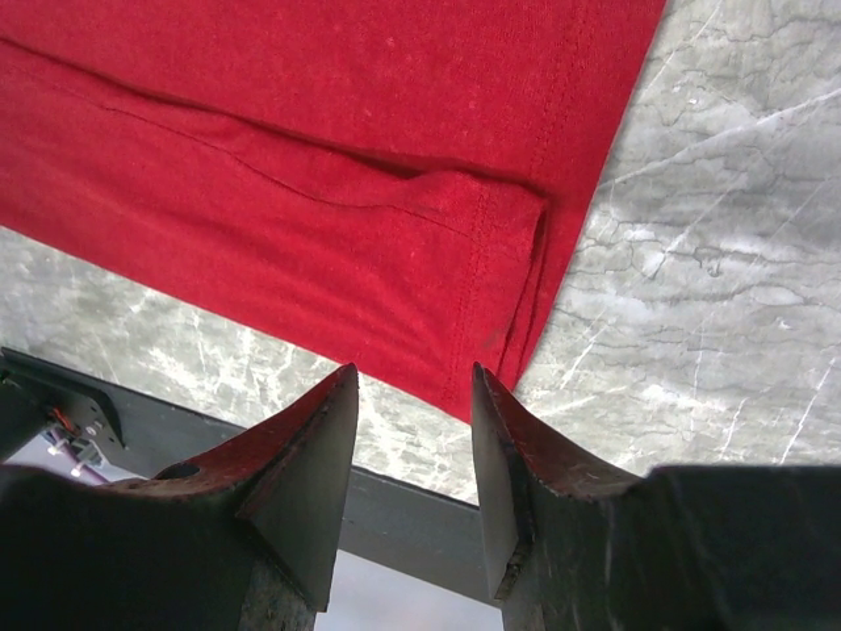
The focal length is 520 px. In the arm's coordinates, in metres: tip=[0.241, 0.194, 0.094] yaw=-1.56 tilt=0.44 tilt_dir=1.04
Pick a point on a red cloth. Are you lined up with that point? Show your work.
Red cloth: pixel (360, 178)
Where the gripper would land: (489, 253)
Error right in the image: about -0.056 m
Error up in the image: about 0.022 m
Image right, in the arm's axes = (cos(yaw), sin(yaw)) = (cos(-1.56), sin(-1.56)) = (0.011, -1.000)
Image up, in the arm's axes = (-sin(yaw), cos(yaw)) = (1.000, 0.011)
Move = error right * image right + error up * image up = -0.056 * (0.011, -1.000) + 0.022 * (1.000, 0.011) = (0.021, 0.056) m
New position = tip + move = (0.241, 0.194) + (0.021, 0.056) = (0.262, 0.250) m
Distance to move = sqrt(0.021^2 + 0.056^2) = 0.060 m
Lined up (within 0.02 m)? 0.060 >= 0.02, so no
